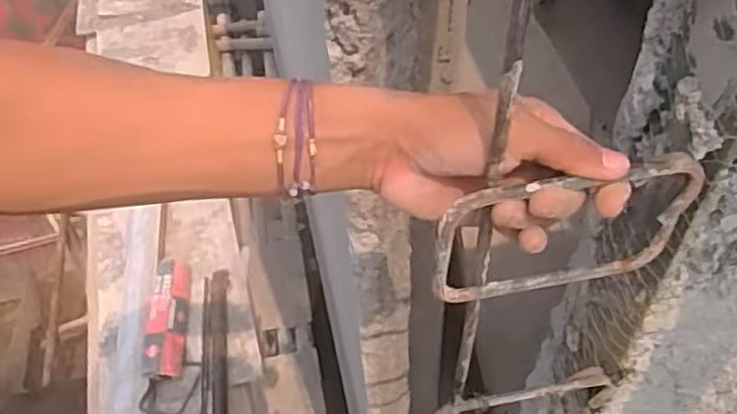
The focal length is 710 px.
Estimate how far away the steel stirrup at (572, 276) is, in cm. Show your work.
Edges: (436, 242), (700, 192)
Real span: about 14.7 cm
Span in pixels = sqrt((700 - 436)^2 + (242 - 192)^2) = 269 px
Depth = focal length * real span / span in pixels = 710 * 14.7 / 269 = 38.8 cm
